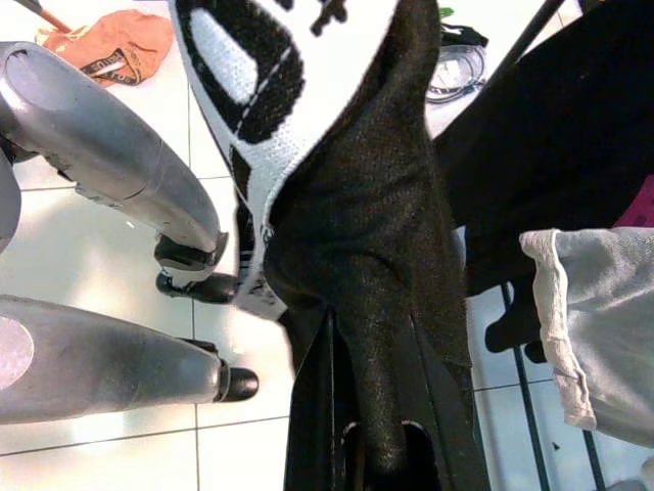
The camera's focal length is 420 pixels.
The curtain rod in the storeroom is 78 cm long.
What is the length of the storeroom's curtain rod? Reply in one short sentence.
The curtain rod is 78 cm long.
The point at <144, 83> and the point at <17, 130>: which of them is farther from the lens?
point at <144, 83>
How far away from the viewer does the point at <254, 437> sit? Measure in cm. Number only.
77.7
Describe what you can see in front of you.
A black and white piece of fabric hangs down the middle of the view, reaching your gripper at the bottom. Grey robotic parts are on the left, and a white cloth and dark fabric are on the right. Below is a pale tiled floor with an orange item lying at the top left.
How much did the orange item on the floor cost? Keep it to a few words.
Can't tell from the photo.
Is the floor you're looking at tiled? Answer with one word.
Yes
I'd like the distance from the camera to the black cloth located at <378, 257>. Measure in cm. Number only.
7.7
